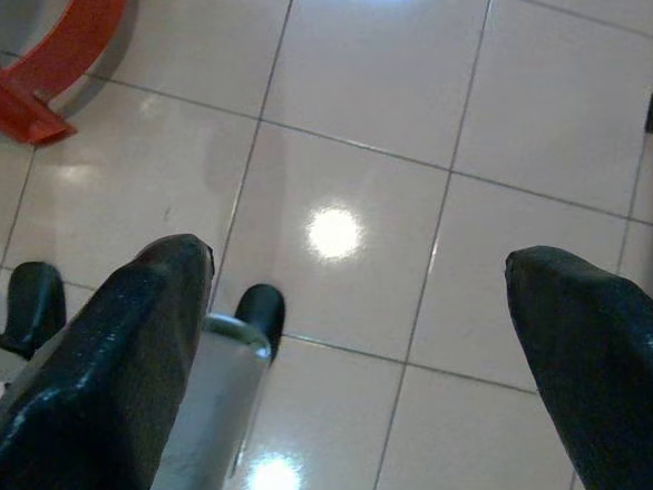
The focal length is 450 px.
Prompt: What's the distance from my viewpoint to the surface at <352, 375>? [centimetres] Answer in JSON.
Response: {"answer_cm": 65.3}

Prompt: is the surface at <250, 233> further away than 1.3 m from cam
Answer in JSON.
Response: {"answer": false}

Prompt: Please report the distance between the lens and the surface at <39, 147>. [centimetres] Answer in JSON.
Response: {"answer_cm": 62.8}

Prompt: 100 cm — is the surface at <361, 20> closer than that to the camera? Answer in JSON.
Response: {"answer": true}

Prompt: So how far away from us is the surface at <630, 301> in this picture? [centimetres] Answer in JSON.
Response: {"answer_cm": 6.7}

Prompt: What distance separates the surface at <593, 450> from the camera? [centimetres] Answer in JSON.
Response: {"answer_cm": 7.1}

